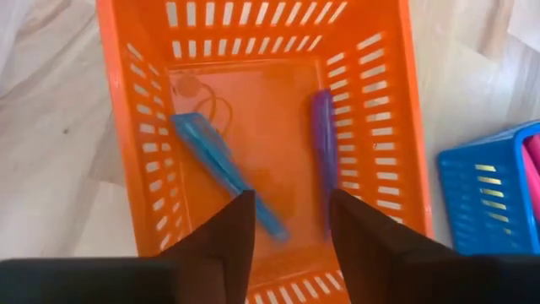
(1) Suppose the image is rotated so its left edge becomes the top edge. Would the purple marker at <323, 152> be above or below the blue marker at <224, 172>?
Solution: below
(2) To list the purple marker at <323, 152> after the blue marker at <224, 172> when naming things across the image from one edge to the other, which edge, right or left, do you begin at?
Solution: left
